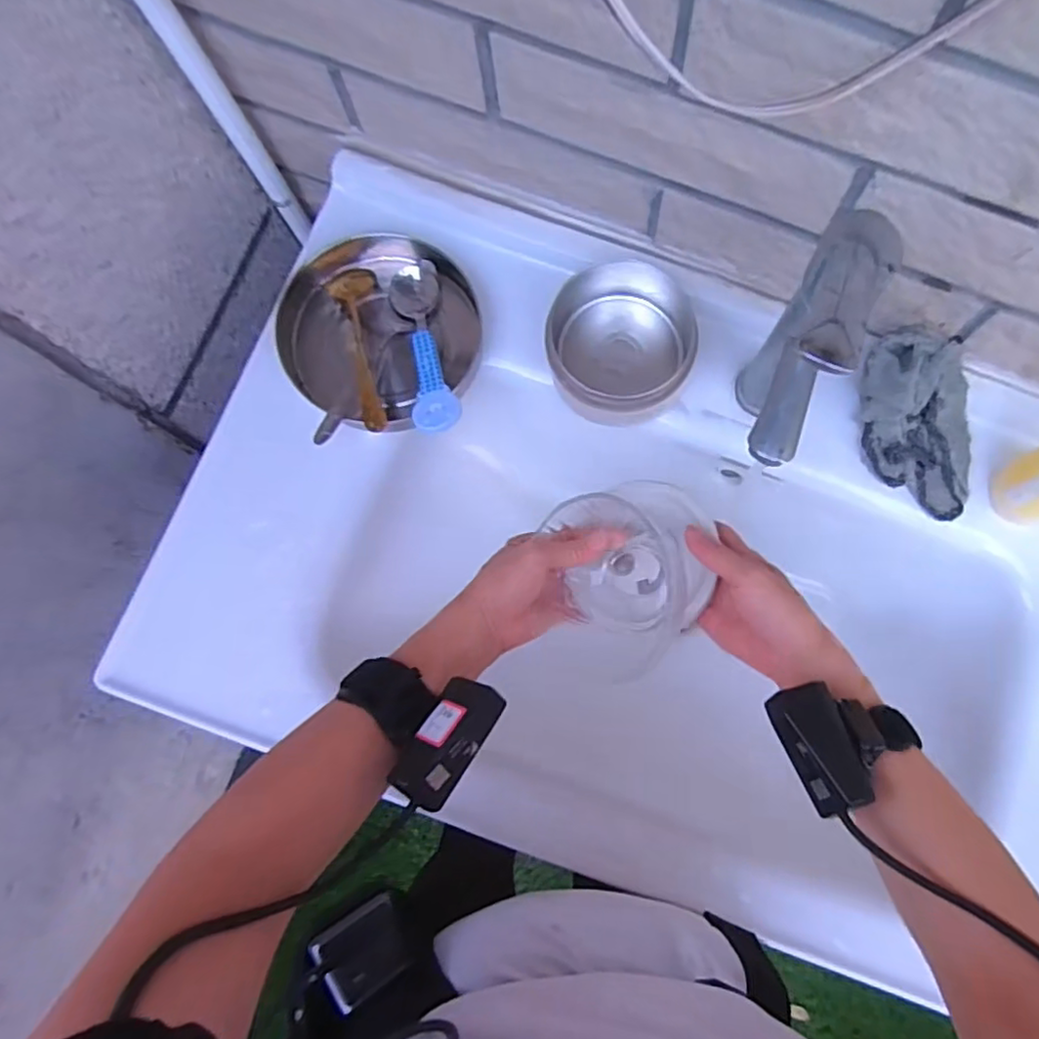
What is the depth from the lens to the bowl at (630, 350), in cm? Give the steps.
Edge pixels: (623, 260), (623, 423)
Physical size parallel to the image plane ≈ 12.7 cm
Size in the image = 423 − 260 = 163 px
Focal length ≈ 640 px
Distance = focal length × physical size ÷ size in the image = 640 × 12.7 ÷ 163 = 49.9 cm
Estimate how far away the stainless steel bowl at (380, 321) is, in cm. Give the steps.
Edge pixels: (377, 234), (377, 431)
Physical size parallel to the image plane ≈ 16.3 cm
Size in the image = 431 − 234 = 197 px
Distance = focal length × physical size ÷ size in the image = 640 × 16.3 ÷ 197 = 53.0 cm
